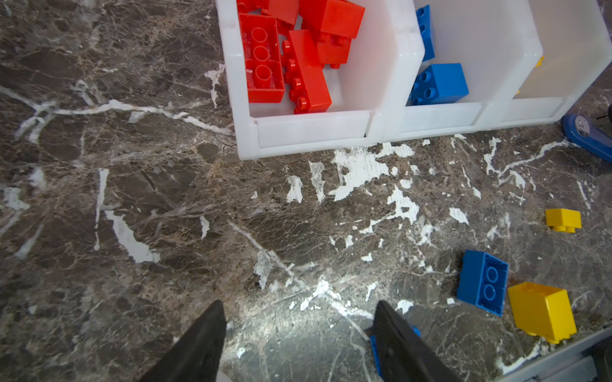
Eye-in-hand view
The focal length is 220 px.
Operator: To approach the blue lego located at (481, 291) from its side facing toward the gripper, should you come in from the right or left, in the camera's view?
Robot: left
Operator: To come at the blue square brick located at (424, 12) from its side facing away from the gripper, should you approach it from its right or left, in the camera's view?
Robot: right
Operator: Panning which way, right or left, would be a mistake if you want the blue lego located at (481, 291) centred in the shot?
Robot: left
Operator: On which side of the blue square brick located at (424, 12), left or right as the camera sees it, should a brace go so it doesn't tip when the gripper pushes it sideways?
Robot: right
